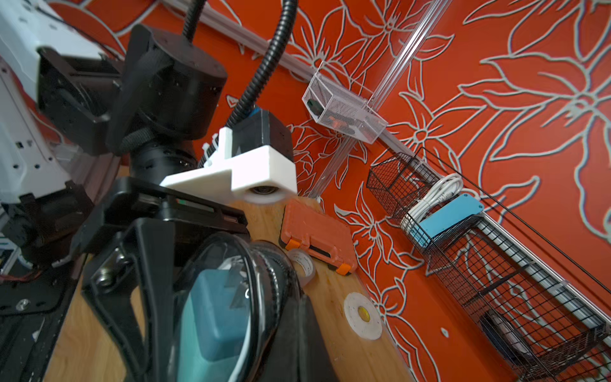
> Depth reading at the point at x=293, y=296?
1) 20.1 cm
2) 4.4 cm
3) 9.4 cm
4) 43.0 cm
3
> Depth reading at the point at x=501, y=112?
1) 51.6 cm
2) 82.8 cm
1
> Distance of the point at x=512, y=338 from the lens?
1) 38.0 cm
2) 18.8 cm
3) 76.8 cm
1
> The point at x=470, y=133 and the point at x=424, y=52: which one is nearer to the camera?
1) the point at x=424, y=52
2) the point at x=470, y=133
2
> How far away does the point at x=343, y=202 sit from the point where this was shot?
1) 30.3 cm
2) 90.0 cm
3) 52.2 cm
2
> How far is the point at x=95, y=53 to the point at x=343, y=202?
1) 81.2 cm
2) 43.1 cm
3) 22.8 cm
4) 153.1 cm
1
